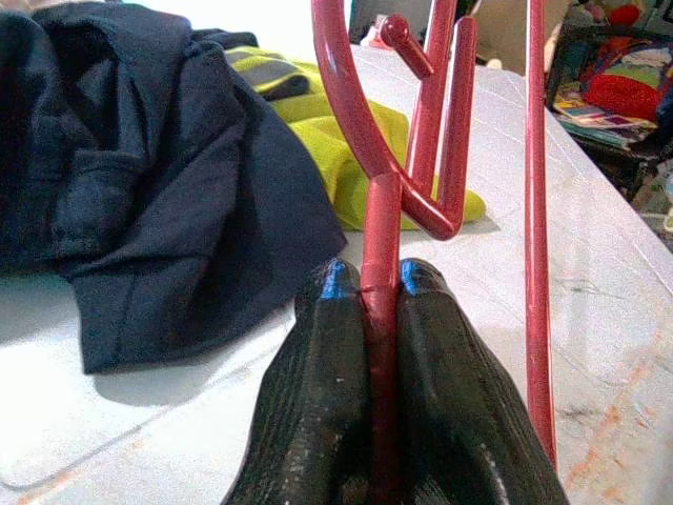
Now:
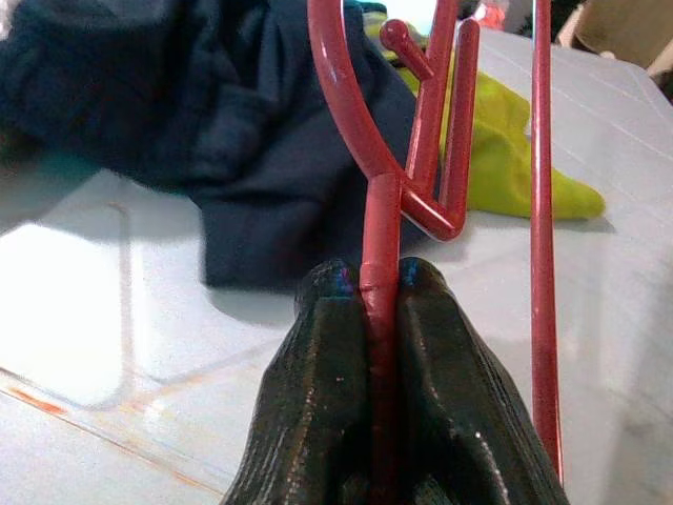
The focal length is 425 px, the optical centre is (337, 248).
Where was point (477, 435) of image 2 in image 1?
on the gripper
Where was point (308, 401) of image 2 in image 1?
on the gripper
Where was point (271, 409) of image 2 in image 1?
on the gripper
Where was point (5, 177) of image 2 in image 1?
out of view
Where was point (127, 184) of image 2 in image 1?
out of view
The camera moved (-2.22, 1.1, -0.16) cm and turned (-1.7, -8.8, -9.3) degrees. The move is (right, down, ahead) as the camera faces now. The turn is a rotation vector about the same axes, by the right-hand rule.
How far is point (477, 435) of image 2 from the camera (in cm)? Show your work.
Match in image 1: it moves with the camera, so can't triangulate
Estimated depth ≈ 5.5 cm
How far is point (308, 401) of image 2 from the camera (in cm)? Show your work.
Match in image 1: it moves with the camera, so can't triangulate
Estimated depth ≈ 5.8 cm
